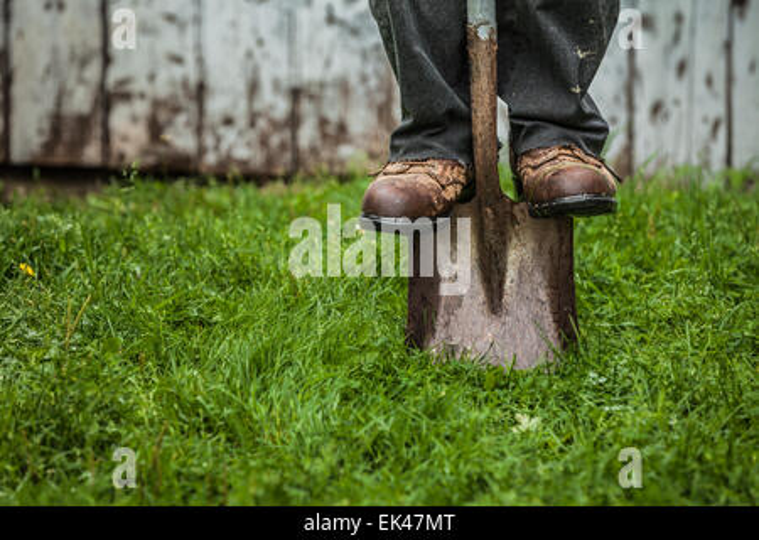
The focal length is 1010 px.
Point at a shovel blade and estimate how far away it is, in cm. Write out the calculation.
Location: (515, 289)
Endpoints: (409, 341), (572, 245)
Size in the image = sqrt((572 - 409)**2 + (341 - 245)**2) = 189 px
Physical size ~ 27.1 cm
Depth = focal length * physical size / size in the image = 1010 * 27.1 / 189 = 144.8 cm
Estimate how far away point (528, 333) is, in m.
1.426
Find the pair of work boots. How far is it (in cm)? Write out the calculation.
Location: (454, 186)
Endpoints: (366, 193), (616, 179)
Size in the image = sqrt((616 - 366)**2 + (193 - 179)**2) = 250 px
Physical size ~ 33.8 cm
Depth = focal length * physical size / size in the image = 1010 * 33.8 / 250 = 136.6 cm
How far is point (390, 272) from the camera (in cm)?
163.6
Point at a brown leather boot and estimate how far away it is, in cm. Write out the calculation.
Location: (415, 191)
Endpoints: (363, 208), (469, 174)
Size in the image = sqrt((469 - 363)**2 + (208 - 174)**2) = 111 px
Physical size ~ 15.2 cm
Depth = focal length * physical size / size in the image = 1010 * 15.2 / 111 = 138.3 cm
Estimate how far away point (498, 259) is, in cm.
145.1
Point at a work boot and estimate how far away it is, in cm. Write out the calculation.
Location: (565, 183)
Endpoints: (511, 167), (616, 193)
Size in the image = sqrt((616 - 511)**2 + (193 - 167)**2) = 108 px
Physical size ~ 14.4 cm
Depth = focal length * physical size / size in the image = 1010 * 14.4 / 108 = 134.7 cm
